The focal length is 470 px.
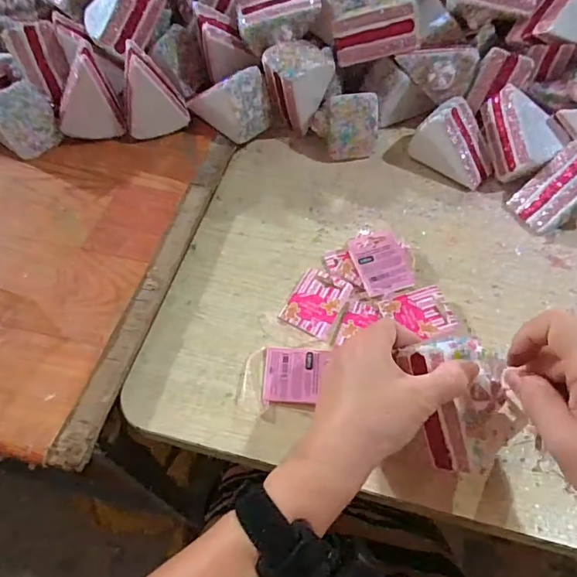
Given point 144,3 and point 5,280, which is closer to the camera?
point 5,280

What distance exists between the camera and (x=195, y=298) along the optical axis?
0.427 m

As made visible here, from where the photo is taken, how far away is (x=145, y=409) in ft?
1.213

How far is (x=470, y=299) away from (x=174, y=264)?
273 millimetres

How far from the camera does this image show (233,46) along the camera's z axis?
1.678 ft

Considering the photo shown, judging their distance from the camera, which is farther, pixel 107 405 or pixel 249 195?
pixel 249 195

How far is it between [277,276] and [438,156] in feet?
0.732

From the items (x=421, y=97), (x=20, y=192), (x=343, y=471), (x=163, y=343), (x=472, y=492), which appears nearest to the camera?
(x=343, y=471)

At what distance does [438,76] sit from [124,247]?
36.4 cm

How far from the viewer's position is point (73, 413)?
352mm

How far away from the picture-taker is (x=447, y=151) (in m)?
0.494

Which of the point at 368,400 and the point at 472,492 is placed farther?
the point at 472,492

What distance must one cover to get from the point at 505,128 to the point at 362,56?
0.170 m

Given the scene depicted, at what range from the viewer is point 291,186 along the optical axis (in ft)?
1.674

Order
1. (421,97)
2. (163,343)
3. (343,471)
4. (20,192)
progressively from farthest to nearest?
(421,97), (20,192), (163,343), (343,471)

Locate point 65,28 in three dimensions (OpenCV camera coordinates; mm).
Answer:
(-229, -268, 487)

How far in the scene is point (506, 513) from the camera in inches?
13.24

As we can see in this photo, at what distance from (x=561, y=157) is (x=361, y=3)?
0.264 metres

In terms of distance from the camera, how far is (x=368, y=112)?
49.7 cm

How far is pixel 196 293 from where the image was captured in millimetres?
430

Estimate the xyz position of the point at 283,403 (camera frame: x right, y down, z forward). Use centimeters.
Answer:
(-0.4, 9.1, 37.6)

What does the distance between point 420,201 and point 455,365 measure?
24.2cm

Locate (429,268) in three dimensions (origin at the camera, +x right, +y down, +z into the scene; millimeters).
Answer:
(135, -20, 452)
